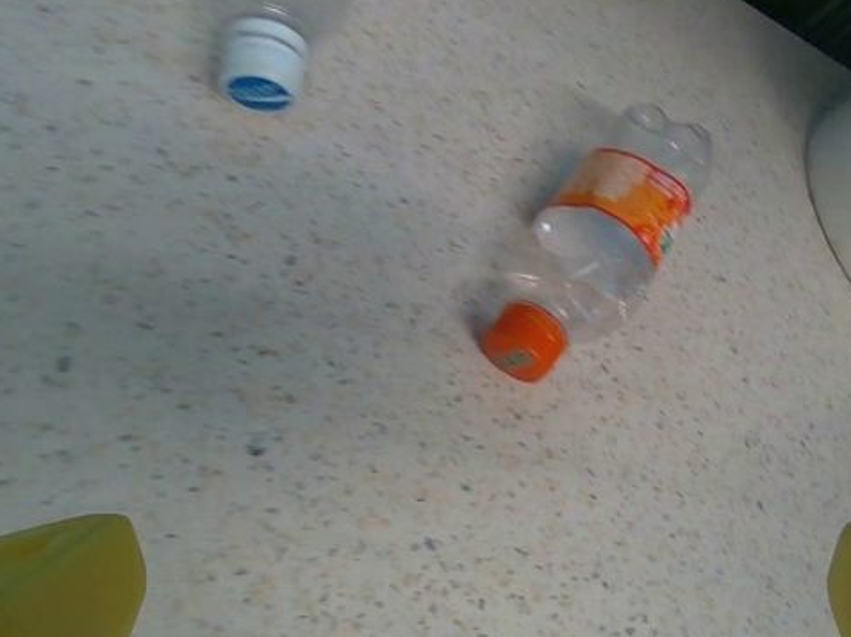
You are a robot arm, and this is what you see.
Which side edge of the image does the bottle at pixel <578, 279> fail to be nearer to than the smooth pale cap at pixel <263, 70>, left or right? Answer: left
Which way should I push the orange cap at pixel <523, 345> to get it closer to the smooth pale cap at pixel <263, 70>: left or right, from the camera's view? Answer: left
